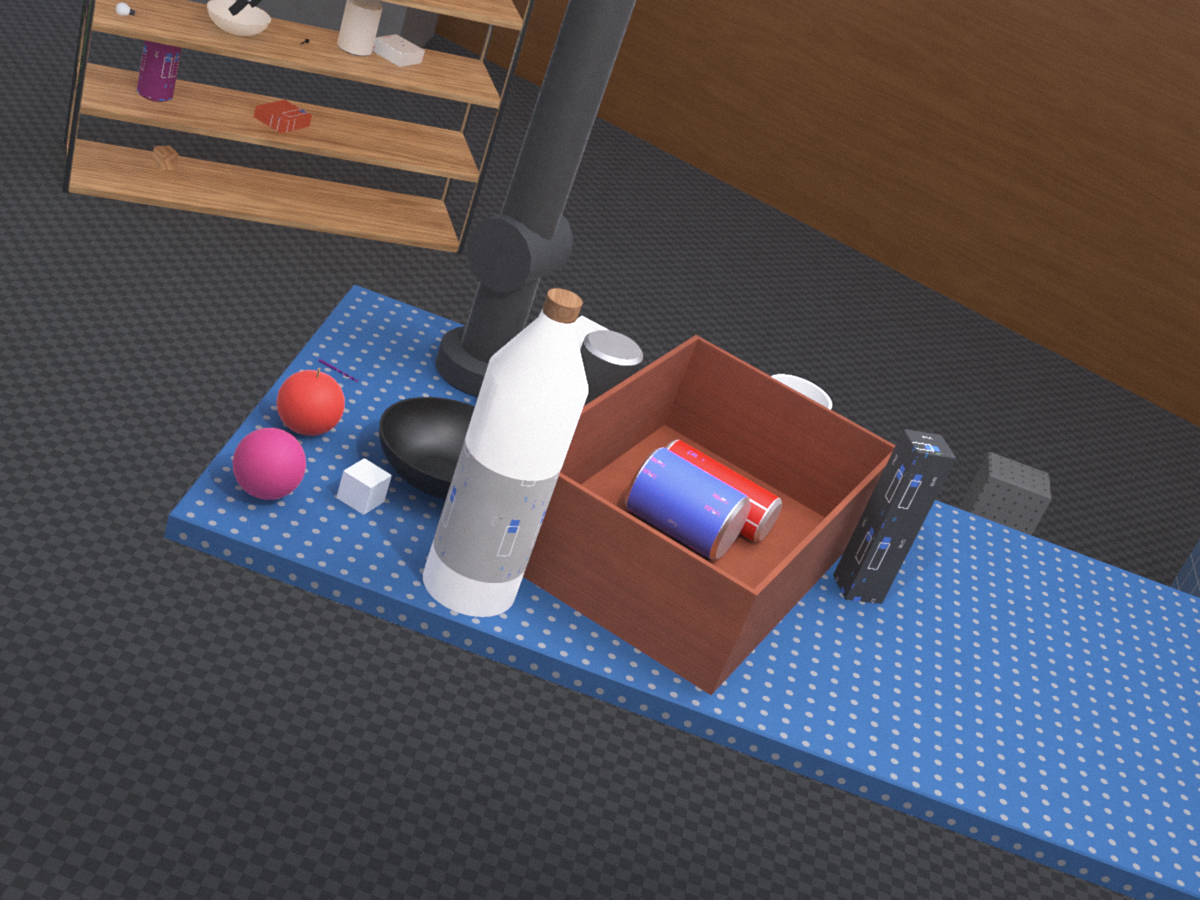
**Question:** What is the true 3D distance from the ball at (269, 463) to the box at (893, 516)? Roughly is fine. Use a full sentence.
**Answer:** The real-world distance between the ball at (269, 463) and the box at (893, 516) is approximately 0.6 m.

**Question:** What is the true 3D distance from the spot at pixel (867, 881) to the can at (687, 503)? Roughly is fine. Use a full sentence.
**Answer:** The real-world distance between the spot at pixel (867, 881) and the can at (687, 503) is approximately 1.0 m.

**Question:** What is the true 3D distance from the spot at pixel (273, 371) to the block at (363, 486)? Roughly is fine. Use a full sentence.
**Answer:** The real-world distance between the spot at pixel (273, 371) and the block at (363, 486) is approximately 1.5 m.

